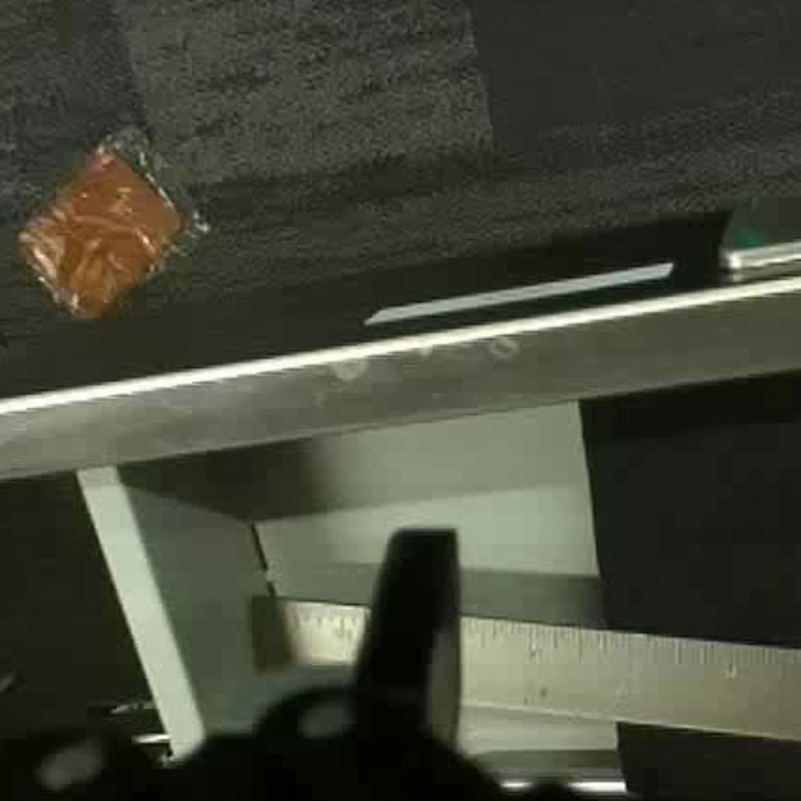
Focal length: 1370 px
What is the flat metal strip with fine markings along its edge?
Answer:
A metal ruler
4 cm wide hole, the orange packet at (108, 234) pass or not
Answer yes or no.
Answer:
no
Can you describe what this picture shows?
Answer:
A dim close-up shows an open drawer-like compartment with a metal ruler inside, a dark gripper finger in front, and an orange item in clear wrapping on a dark grey patterned surface.
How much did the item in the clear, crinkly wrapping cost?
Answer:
Can't tell from the photo
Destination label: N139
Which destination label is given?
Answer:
The destination label is N139.
